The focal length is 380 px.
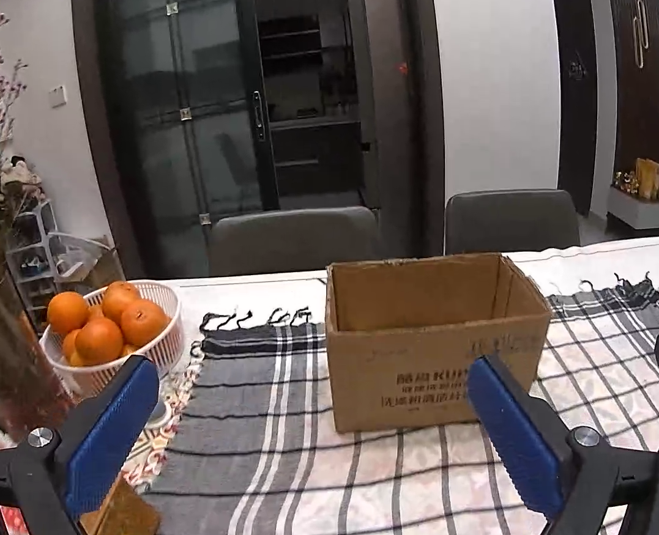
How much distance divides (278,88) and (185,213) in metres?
2.264

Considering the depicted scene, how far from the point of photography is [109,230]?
1.600 meters

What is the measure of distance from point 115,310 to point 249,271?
1.143ft

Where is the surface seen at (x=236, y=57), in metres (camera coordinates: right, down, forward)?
(-0.384, -0.877, 1.366)

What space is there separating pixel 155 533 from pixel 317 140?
3.348 metres

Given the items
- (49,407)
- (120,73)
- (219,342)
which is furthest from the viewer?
(120,73)

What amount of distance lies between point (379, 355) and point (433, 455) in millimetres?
144

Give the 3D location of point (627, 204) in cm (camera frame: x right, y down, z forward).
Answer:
(216.0, -42.2, 206.0)

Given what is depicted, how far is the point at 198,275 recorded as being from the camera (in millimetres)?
1851

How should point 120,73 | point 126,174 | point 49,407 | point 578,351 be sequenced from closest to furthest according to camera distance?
point 49,407 → point 578,351 → point 120,73 → point 126,174

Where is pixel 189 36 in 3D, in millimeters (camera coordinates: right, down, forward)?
(-590, -987, 1309)

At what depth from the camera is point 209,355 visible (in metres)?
0.554

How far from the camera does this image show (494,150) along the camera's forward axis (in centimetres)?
144.9

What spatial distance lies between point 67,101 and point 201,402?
5.350 ft

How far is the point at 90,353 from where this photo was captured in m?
0.417

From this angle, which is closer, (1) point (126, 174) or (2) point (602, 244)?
(2) point (602, 244)

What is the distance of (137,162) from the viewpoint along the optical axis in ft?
5.147

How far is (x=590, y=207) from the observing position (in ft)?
8.608

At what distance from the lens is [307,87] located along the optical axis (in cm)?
339.3

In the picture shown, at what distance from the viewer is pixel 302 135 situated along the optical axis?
3.292 metres

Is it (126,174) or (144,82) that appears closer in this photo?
(144,82)

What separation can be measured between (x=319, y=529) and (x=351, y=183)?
3.351 meters

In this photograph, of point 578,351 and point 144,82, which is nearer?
point 578,351
